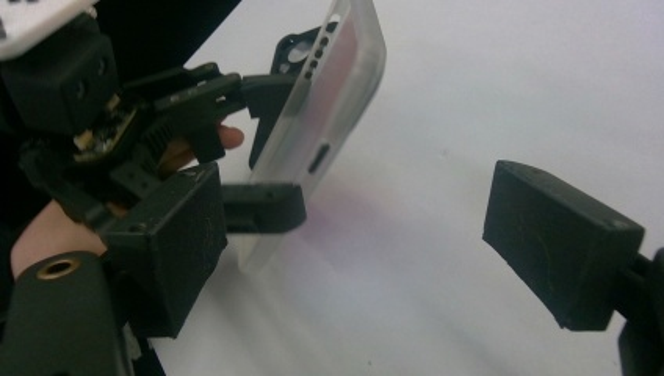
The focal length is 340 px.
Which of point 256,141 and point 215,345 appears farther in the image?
point 256,141

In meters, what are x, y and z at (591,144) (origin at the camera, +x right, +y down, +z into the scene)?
(0.145, -0.024, 0.189)

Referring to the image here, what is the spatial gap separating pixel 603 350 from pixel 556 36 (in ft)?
0.639

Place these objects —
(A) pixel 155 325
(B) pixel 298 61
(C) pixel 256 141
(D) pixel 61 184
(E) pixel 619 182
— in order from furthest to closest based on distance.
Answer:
(B) pixel 298 61, (C) pixel 256 141, (E) pixel 619 182, (D) pixel 61 184, (A) pixel 155 325

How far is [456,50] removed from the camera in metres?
0.264

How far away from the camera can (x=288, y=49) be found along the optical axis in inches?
13.90

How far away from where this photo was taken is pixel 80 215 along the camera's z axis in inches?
5.47

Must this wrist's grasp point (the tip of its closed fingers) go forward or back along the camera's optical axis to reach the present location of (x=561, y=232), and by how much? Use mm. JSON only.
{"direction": "back", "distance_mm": 40}

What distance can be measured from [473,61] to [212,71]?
0.608ft

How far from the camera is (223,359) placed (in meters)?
0.233

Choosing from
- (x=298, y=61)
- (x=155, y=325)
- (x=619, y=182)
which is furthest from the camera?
(x=298, y=61)

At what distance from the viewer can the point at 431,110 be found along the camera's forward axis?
0.817ft

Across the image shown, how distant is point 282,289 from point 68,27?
18.7 cm

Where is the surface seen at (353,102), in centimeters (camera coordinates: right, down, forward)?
(0.7, -2.9, 11.7)

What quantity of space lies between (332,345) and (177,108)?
16.0cm

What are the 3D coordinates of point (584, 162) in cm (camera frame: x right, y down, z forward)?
(14.0, -1.4, 18.6)

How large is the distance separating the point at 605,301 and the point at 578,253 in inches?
0.45

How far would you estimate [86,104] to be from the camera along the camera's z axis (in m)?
0.151

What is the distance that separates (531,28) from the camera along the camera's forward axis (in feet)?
0.793

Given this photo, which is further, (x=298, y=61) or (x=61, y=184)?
(x=298, y=61)

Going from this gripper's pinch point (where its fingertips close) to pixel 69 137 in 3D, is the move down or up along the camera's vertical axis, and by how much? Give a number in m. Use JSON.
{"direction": "up", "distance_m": 0.029}

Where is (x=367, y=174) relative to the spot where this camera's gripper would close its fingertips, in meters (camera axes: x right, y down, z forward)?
(0.017, -0.016, 0.136)

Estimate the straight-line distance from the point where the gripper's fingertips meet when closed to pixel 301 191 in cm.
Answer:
3.3

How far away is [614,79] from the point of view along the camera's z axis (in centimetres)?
19.9

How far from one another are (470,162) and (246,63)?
0.293m

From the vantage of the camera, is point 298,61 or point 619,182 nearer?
point 619,182

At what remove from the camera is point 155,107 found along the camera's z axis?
6.97 inches
